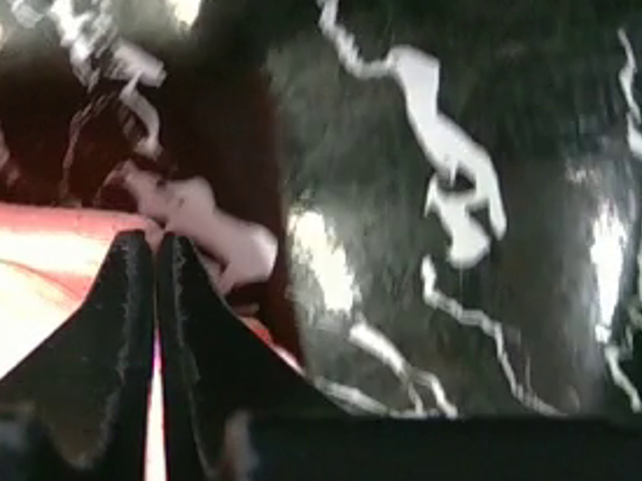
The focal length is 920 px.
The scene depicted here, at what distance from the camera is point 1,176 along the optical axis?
7.22 inches

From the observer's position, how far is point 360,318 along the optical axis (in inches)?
8.03

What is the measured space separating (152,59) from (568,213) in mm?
79

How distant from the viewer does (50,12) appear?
15.0cm

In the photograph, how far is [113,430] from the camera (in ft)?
0.245

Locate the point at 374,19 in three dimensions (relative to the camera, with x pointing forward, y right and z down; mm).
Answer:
(145, 8, -35)

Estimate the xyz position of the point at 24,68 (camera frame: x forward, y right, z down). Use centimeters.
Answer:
(16.0, -5.4, -3.1)

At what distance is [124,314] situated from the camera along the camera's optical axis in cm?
10.7

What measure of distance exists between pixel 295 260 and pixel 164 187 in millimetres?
32

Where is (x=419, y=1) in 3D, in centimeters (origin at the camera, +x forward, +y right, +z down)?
(14.2, 1.5, -3.7)

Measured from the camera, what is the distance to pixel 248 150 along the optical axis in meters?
0.170

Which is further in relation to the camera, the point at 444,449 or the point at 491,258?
the point at 491,258

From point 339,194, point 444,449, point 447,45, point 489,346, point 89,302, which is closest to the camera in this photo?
point 444,449

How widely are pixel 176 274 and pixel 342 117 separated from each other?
5.2 centimetres

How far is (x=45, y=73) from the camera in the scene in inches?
6.34

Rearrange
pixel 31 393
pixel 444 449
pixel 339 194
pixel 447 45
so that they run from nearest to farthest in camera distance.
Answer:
1. pixel 444 449
2. pixel 31 393
3. pixel 447 45
4. pixel 339 194

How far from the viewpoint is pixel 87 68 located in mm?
159

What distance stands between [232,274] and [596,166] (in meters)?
0.076

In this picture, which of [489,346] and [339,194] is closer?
[339,194]

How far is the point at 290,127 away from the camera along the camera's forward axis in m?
0.164

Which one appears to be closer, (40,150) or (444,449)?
(444,449)

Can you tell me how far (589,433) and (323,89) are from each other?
0.409 ft

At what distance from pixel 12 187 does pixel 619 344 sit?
0.420 ft
